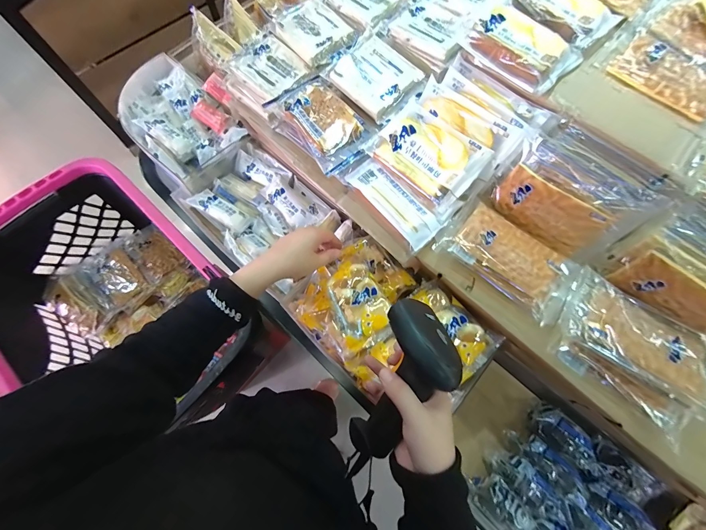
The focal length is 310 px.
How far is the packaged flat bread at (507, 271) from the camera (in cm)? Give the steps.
Opposite edges: (451, 225), (563, 305)
Actual size ~ 17.6 cm
Apparent size = sqrt((563 - 451)**2 + (305 - 225)**2) = 138 px
Depth = focal length * actual size / apparent size = 310 * 17.6 / 138 = 39.5 cm
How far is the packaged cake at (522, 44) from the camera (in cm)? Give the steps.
Opposite edges: (475, 21), (561, 76)
Actual size ~ 13.1 cm
Apparent size = sqrt((561 - 475)**2 + (76 - 21)**2) = 102 px
Depth = focal length * actual size / apparent size = 310 * 13.1 / 102 = 39.8 cm
